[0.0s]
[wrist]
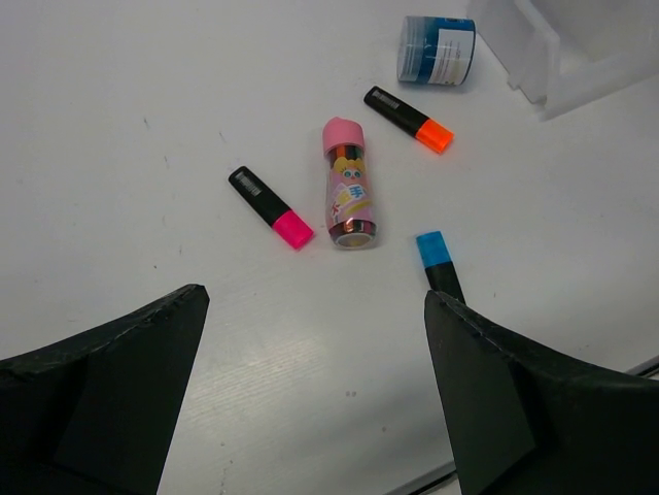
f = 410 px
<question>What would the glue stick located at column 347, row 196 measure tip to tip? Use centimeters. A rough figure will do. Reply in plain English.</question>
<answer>Along its longest axis, the glue stick located at column 347, row 196 measures 13 cm.</answer>
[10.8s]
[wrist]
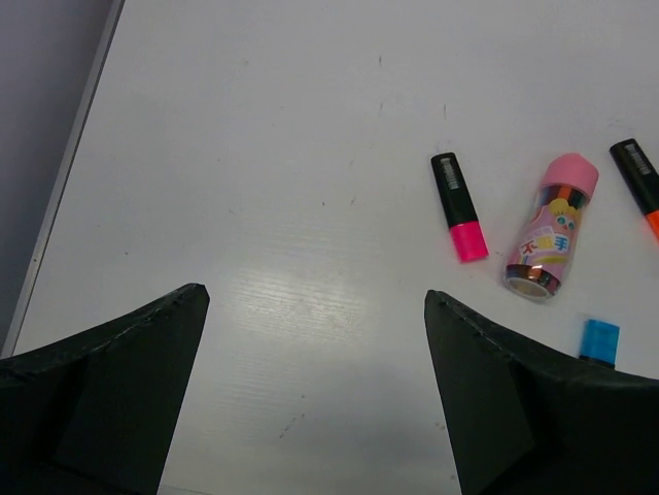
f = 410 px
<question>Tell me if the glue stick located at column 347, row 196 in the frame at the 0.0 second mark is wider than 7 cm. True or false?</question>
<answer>False</answer>
